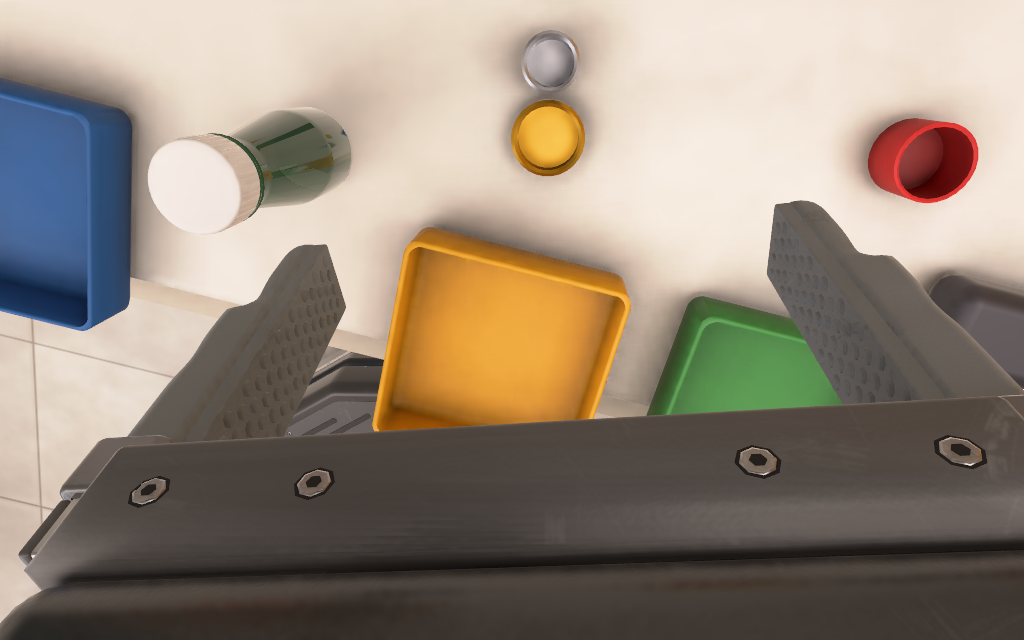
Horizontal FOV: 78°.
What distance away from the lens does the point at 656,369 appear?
0.361m

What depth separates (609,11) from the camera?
0.296m

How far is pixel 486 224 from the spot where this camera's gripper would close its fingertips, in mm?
179

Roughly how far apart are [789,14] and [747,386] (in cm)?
19.0

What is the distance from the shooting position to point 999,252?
0.324 metres

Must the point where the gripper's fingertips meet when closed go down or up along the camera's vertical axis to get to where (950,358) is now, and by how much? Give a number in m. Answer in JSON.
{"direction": "down", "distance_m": 0.022}

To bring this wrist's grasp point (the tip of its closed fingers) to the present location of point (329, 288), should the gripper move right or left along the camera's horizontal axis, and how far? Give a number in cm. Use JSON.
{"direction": "left", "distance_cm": 5.5}

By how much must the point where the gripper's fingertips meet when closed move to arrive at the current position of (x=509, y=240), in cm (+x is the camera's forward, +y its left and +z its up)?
(17.6, 1.0, 2.7)

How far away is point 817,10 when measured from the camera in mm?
290

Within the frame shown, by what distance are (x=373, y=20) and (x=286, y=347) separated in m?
0.227

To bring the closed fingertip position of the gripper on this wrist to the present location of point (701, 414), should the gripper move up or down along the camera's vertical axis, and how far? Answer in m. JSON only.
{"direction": "down", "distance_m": 0.027}

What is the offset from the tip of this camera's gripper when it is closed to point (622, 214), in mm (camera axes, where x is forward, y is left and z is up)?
(167, -49, 39)

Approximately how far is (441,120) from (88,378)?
1.425 m

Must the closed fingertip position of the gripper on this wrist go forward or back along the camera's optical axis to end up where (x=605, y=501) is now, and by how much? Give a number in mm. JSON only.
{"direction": "back", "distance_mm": 96}

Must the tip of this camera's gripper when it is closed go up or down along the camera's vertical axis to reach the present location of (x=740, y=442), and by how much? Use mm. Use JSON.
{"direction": "down", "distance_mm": 30}

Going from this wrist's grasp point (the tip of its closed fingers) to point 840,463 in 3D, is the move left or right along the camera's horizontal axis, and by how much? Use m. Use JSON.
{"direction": "right", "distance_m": 0.026}

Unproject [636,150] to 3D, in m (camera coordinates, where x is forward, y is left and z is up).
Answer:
(0.318, -0.063, 0.085)

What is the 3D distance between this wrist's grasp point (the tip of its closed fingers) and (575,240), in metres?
0.178

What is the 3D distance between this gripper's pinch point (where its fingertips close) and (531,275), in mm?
180

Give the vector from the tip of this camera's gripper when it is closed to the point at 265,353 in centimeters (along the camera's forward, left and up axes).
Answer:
(-3.6, 5.8, -2.3)
